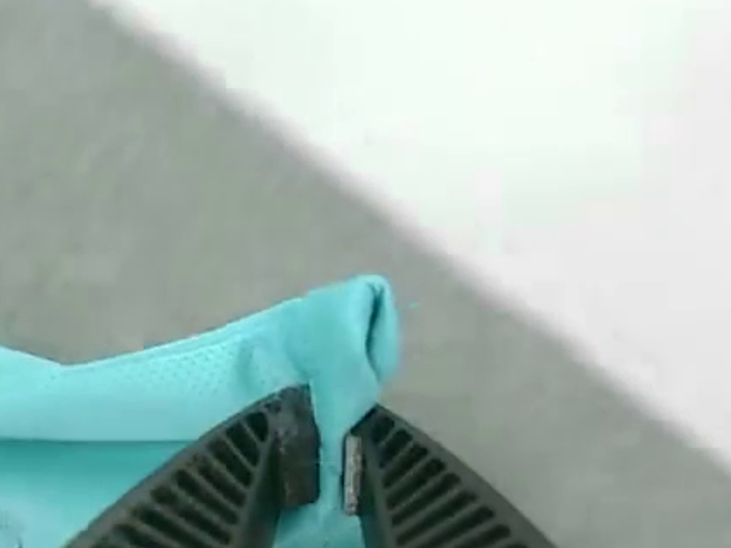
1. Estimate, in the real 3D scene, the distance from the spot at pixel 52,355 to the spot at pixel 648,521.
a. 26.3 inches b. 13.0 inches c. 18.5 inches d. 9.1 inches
b.
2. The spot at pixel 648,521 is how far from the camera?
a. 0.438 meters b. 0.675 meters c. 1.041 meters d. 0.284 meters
a.
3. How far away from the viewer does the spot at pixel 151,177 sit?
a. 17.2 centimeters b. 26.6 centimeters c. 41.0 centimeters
c.
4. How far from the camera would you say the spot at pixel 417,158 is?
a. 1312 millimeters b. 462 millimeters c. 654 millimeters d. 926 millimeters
b.
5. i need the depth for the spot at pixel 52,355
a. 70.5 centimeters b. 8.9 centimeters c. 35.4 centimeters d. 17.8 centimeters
c.
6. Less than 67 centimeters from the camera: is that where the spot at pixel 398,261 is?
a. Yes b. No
a.
